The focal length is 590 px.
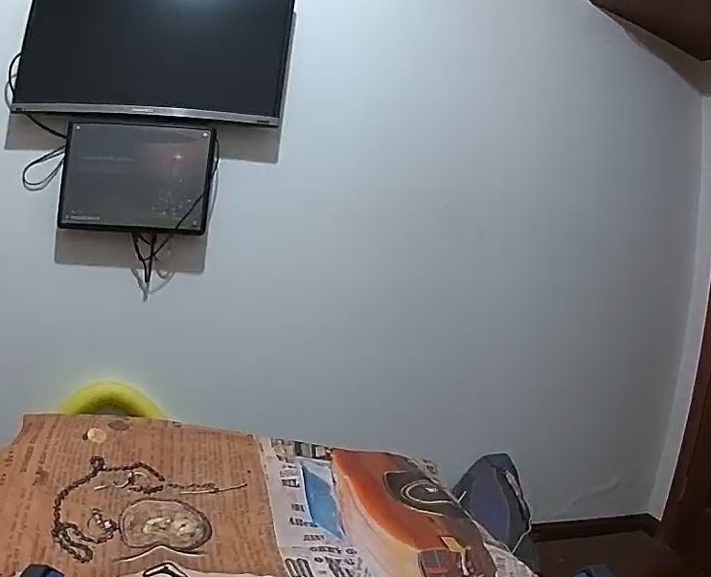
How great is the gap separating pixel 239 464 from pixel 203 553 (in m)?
0.237

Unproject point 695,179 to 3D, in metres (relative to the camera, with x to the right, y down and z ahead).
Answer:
(1.397, -0.514, 2.133)

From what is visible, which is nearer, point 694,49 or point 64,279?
point 64,279

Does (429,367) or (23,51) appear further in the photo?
(429,367)

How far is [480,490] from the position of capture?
172.4 centimetres

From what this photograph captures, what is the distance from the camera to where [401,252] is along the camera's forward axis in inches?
69.18

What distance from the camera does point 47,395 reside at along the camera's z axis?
1472 millimetres

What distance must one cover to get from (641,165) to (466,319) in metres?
0.966

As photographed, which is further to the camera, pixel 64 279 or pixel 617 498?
pixel 617 498

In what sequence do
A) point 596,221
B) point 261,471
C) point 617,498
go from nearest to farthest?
point 261,471
point 596,221
point 617,498

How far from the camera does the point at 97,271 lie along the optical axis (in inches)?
59.08

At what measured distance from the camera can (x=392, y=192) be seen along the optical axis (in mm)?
1736

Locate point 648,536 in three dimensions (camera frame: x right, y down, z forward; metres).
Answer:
(1.249, 0.971, 2.082)

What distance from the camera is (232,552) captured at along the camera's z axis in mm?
682

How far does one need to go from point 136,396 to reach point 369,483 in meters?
0.881

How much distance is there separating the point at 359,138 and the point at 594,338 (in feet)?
3.549

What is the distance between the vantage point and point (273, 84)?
1547 mm

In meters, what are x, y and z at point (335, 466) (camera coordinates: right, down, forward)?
(-0.032, 0.301, 0.966)

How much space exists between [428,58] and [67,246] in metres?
1.199

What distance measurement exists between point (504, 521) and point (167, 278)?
47.64 inches

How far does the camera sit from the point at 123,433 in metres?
0.876

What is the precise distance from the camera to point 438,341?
71.41 inches

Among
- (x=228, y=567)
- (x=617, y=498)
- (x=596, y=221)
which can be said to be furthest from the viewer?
(x=617, y=498)
